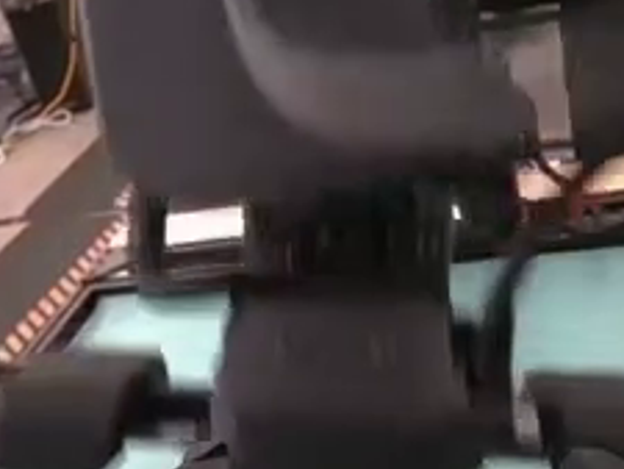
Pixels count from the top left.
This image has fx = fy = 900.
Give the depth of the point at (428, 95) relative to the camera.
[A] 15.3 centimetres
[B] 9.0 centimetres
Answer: [A] 15.3 centimetres
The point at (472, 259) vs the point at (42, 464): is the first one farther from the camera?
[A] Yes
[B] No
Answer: [A] Yes
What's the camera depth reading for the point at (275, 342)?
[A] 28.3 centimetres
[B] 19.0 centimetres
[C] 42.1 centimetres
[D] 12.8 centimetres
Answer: [B] 19.0 centimetres
